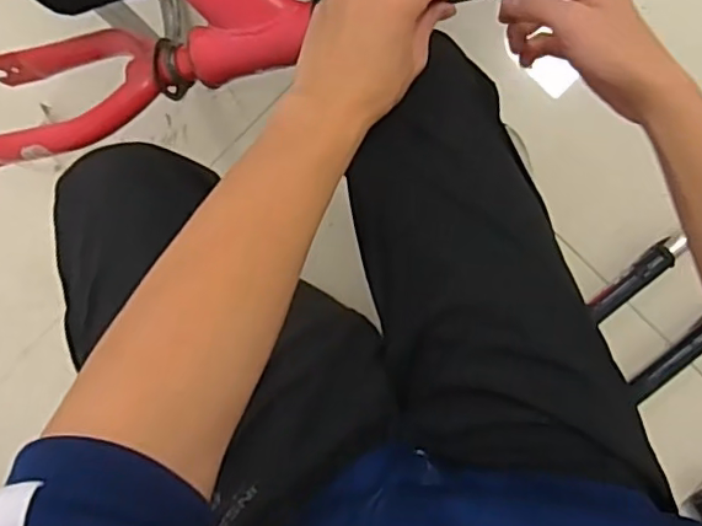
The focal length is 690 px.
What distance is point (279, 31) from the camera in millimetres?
496

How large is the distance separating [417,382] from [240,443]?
0.400 ft

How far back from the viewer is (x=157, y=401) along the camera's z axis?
303mm

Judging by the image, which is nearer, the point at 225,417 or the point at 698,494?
the point at 225,417

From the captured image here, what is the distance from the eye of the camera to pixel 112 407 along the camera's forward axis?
29.8cm

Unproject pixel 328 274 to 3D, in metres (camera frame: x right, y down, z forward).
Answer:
(-0.014, 0.008, 0.603)

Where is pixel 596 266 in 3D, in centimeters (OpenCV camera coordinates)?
(36.5, 0.4, 97.2)

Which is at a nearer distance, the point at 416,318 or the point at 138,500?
the point at 138,500

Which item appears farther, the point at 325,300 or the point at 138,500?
the point at 325,300

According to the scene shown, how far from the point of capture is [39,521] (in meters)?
0.269

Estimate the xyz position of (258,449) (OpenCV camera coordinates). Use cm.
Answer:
(-5.5, 12.0, 48.5)

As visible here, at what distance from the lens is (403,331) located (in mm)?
494

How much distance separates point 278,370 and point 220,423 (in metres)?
0.201

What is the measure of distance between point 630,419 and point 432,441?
0.147m

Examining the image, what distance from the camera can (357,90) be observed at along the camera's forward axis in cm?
39.7

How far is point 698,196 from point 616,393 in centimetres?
17.0

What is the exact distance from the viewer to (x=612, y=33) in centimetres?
37.8

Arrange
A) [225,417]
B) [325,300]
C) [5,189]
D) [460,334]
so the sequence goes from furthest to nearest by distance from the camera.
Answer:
[5,189]
[325,300]
[460,334]
[225,417]

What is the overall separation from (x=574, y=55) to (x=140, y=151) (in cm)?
35.1

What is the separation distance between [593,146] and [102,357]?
81.0cm

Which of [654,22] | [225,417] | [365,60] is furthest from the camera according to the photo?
[654,22]

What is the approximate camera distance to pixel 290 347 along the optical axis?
0.548 metres

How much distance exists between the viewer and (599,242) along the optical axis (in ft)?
3.165
